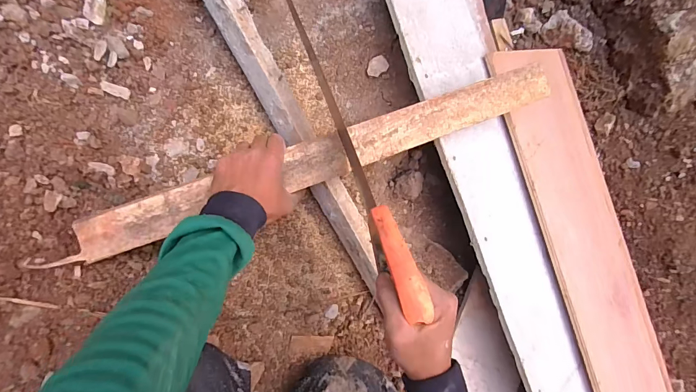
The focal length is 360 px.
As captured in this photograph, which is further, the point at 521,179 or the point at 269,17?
the point at 521,179

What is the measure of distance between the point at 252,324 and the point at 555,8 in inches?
35.39

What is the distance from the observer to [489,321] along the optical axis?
677mm

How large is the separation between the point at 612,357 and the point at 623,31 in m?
0.660

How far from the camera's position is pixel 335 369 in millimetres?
501

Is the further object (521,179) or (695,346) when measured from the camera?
(695,346)

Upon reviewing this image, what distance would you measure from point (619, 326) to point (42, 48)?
1.073 metres

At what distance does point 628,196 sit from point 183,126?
923mm

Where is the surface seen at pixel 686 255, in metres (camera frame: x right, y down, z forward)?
(0.739, 0.130, 0.781)

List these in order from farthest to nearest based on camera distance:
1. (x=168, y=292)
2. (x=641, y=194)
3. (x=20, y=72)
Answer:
1. (x=641, y=194)
2. (x=20, y=72)
3. (x=168, y=292)

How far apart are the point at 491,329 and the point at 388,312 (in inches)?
16.99

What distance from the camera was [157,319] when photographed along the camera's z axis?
0.279 m

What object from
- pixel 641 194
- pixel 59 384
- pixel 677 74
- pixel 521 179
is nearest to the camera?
pixel 59 384

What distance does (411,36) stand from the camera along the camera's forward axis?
54.4 centimetres

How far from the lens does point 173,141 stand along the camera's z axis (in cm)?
52.2

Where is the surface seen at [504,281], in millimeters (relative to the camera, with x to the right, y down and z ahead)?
(253, 139, 579)

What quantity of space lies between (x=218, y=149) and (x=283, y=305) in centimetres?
25.3

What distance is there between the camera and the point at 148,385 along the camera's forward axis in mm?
252

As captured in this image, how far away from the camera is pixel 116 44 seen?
50.1 cm

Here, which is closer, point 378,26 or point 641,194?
point 378,26

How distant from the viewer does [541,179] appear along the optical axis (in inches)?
25.09

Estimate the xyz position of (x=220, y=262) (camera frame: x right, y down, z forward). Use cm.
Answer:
(-12.4, 6.5, 34.7)

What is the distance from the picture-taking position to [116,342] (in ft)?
0.827
